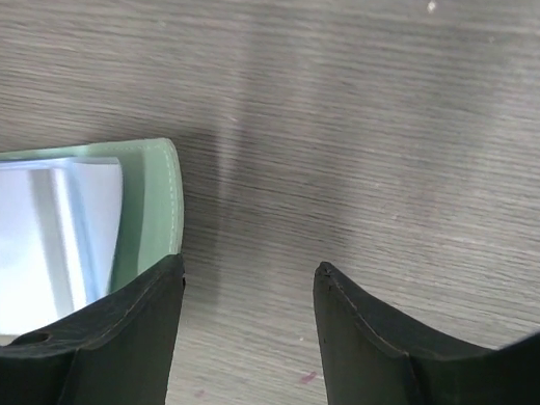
The camera is separated from the spot at 111,211 by 190 millimeters.
Checking the spot at 381,142 against the spot at 49,295, the one with less depth is the spot at 381,142.
The spot at 258,245 is at a depth of 194 millimeters.
The Euclidean distance from the spot at 111,211 to the spot at 251,163 measures 70 millimeters.
A straight line from the spot at 131,158 to the spot at 533,153 would be 171 millimeters long.
